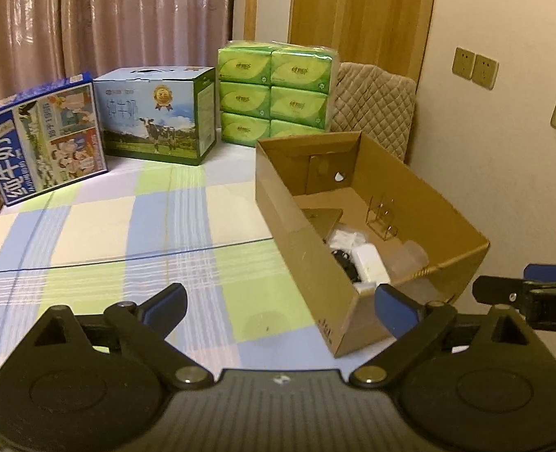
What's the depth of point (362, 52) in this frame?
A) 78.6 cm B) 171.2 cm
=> A) 78.6 cm
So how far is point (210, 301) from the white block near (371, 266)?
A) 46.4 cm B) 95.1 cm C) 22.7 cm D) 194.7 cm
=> C) 22.7 cm
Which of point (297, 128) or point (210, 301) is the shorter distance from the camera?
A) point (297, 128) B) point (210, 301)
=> B) point (210, 301)
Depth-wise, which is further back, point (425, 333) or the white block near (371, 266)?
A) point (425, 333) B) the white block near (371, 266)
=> B) the white block near (371, 266)
